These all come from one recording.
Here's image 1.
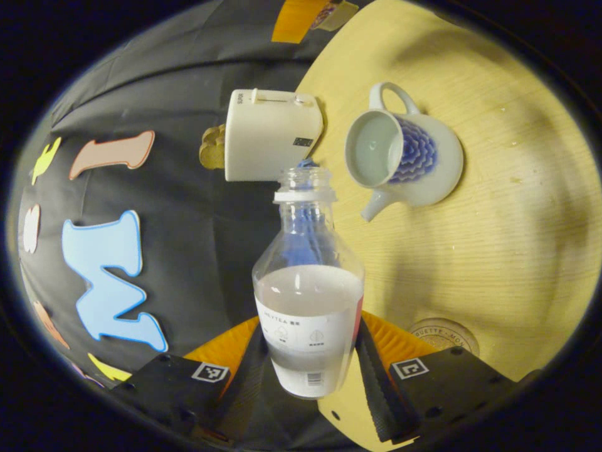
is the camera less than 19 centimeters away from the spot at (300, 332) yes
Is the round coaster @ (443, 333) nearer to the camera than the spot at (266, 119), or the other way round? the round coaster @ (443, 333)
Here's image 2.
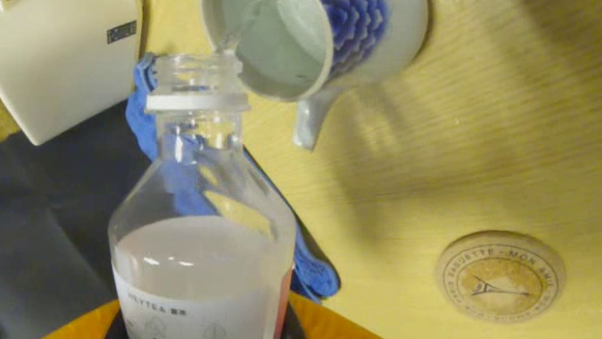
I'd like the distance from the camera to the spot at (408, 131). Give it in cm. 20.2 centimeters
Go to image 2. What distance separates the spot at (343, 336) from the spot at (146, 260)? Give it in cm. 7.6 centimeters
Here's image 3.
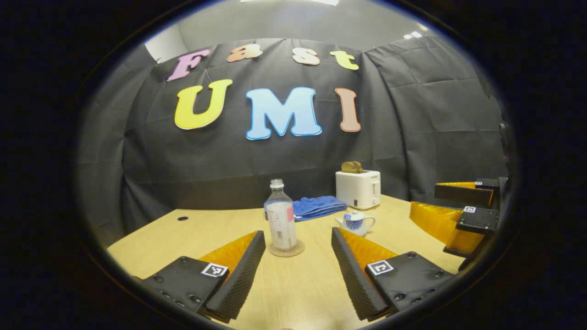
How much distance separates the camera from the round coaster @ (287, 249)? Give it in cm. 28.4 centimeters
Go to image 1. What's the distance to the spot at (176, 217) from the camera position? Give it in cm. 37.8 centimeters
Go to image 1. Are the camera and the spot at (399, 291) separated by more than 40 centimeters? no
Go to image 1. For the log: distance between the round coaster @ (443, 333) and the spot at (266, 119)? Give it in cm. 39.3 centimeters
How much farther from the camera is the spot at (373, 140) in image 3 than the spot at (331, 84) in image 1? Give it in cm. 43.1 centimeters
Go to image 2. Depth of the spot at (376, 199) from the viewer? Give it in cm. 25.4 centimeters
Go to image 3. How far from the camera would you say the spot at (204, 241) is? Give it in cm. 31.6 centimeters
